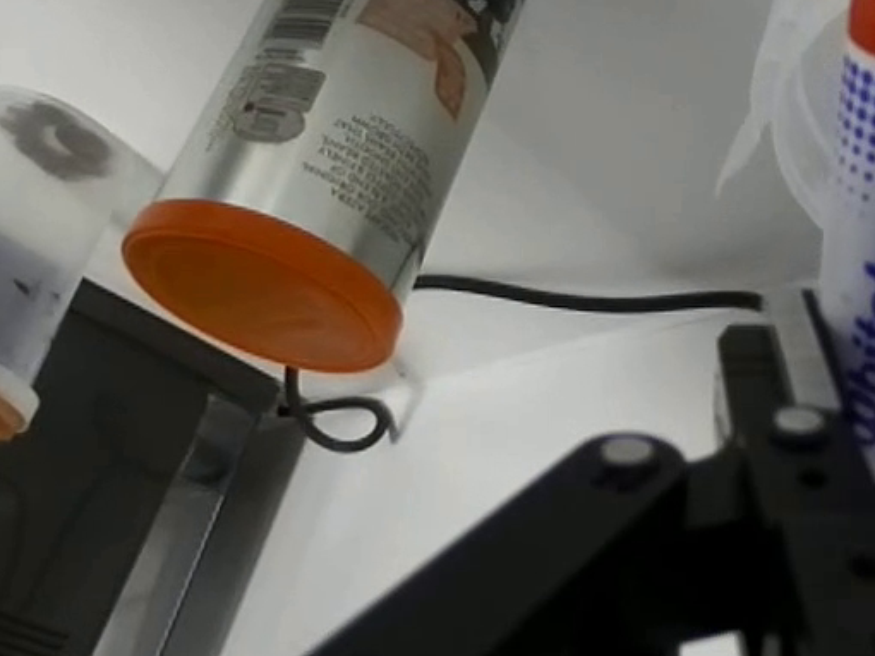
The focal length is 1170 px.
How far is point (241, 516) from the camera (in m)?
0.77
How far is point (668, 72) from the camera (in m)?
0.40
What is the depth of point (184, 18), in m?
0.45
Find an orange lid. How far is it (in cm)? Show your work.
Position in the image: (239, 270)
Endpoints: (128, 235), (396, 336)
Apparent size = sqrt((396 - 128)^2 + (336 - 235)^2) = 286 px
Actual size: about 7.4 cm
Depth = focal length * actual size / apparent size = 1170 * 7.4 / 286 = 30.3 cm
